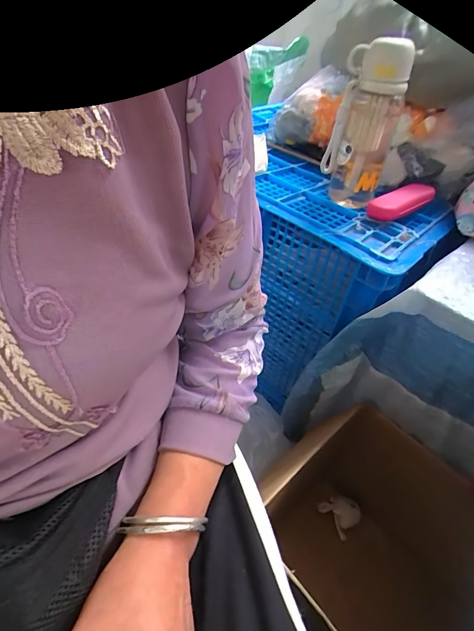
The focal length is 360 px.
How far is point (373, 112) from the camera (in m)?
0.526
